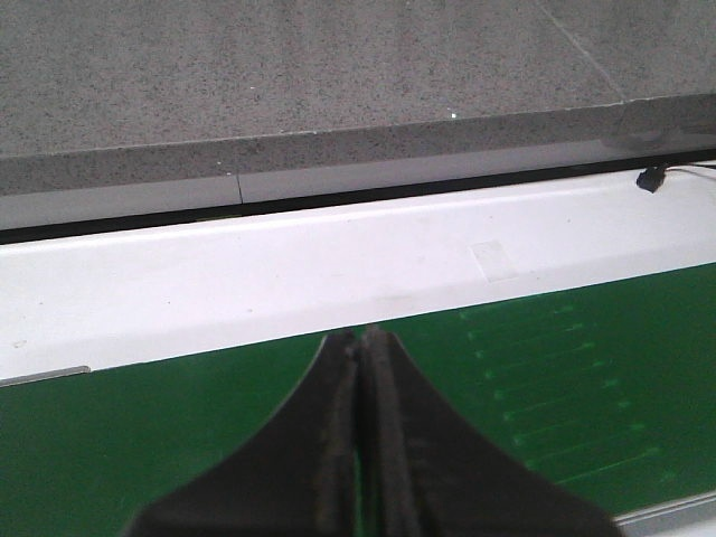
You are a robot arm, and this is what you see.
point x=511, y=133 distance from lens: 20.4in.
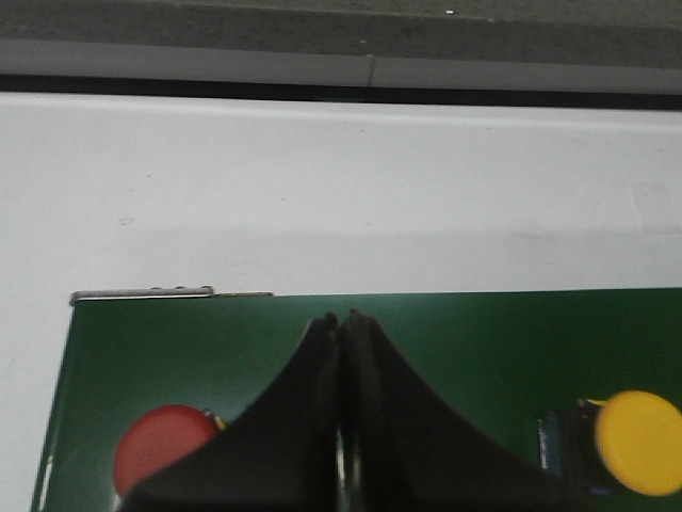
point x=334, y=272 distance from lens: 14.6in.
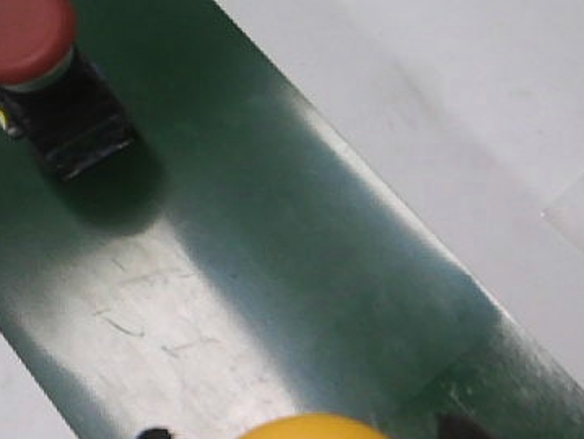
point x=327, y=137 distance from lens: 12.4in.
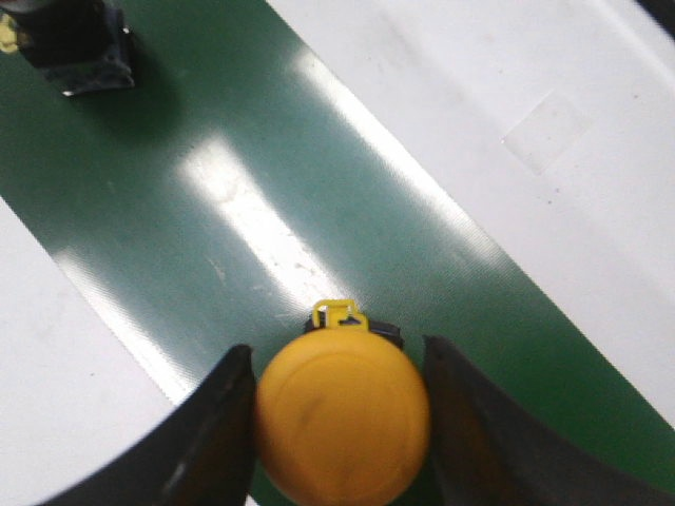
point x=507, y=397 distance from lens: 3.5in.
